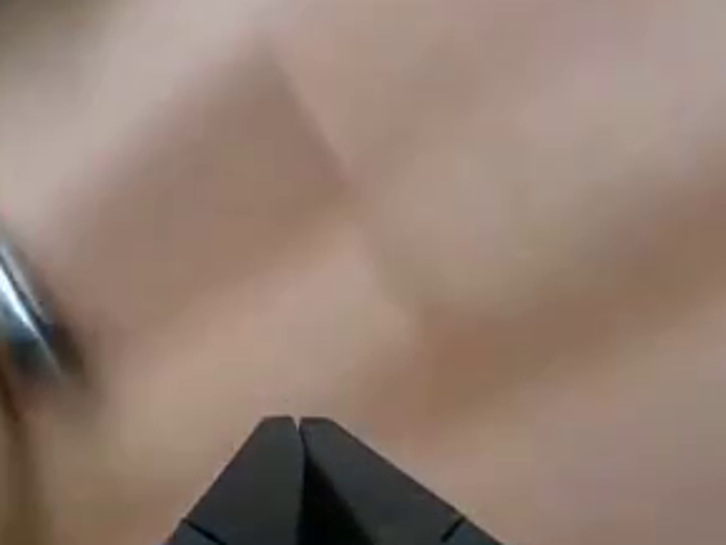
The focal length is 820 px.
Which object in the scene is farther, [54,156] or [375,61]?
[54,156]

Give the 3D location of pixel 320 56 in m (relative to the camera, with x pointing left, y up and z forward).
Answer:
(0.009, 0.041, 0.160)

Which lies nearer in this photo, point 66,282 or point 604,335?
point 604,335

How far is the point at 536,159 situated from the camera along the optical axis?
5.77 inches

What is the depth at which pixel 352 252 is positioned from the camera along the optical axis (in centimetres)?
15.6

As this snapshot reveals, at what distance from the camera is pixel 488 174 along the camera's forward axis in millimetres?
149

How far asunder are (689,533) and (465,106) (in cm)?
7.9

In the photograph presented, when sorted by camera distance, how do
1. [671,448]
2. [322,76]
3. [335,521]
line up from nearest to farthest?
[335,521], [671,448], [322,76]

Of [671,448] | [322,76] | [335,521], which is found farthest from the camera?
[322,76]

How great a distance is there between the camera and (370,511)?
0.076 m

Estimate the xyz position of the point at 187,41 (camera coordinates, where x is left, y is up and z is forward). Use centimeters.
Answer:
(3.7, 4.9, 17.0)

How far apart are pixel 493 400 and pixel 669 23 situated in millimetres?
67

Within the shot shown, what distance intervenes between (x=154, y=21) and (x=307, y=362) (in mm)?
81

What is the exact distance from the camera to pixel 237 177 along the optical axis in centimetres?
16.5

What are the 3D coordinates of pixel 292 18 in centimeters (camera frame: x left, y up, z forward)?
(1.4, 5.0, 16.3)

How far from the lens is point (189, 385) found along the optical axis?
6.52 inches

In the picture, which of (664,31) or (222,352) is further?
(222,352)

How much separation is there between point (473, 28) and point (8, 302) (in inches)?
4.61

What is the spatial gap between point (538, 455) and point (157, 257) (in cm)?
8.5

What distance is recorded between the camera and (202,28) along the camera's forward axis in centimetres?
16.9

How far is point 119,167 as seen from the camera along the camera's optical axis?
0.175m

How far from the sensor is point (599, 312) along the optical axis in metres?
0.142
